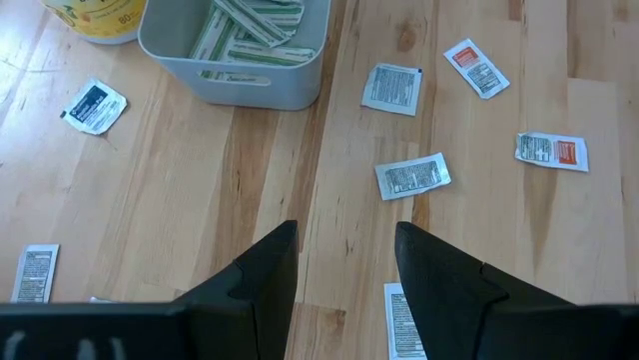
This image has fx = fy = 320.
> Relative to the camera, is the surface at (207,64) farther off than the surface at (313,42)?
No
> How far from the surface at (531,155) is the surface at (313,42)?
Roughly 227mm
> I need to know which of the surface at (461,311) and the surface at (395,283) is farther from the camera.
The surface at (395,283)
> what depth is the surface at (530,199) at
Roughly 277mm
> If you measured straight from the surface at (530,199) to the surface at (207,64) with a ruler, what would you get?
Roughly 285mm
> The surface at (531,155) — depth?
Roughly 287mm
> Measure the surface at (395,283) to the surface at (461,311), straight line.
Roughly 208mm
